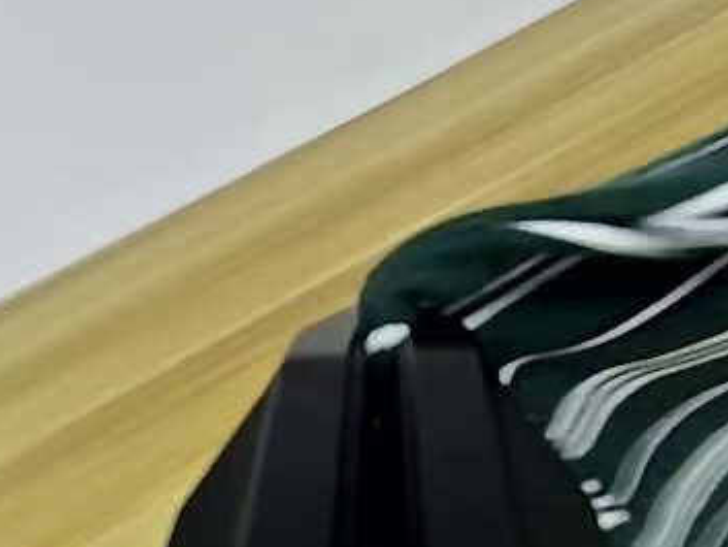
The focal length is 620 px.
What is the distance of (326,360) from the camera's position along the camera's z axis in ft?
0.249

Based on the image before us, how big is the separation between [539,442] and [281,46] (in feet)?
1.913

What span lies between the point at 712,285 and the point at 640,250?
0.044ft

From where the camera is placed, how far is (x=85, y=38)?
0.531m

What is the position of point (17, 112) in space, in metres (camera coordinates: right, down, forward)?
(-0.303, -0.140, 0.537)

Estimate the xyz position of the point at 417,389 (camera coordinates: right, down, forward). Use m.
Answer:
(0.006, 0.013, 0.071)

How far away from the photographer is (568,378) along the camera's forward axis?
0.096m

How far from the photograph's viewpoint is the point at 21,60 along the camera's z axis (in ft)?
1.709

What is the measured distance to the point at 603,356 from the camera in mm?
96

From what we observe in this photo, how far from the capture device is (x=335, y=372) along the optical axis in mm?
74

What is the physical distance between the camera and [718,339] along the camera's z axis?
0.314 feet

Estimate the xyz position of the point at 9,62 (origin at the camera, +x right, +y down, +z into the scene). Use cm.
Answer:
(-29.9, -17.7, 51.9)

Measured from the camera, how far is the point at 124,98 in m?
0.562

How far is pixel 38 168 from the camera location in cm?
55.9
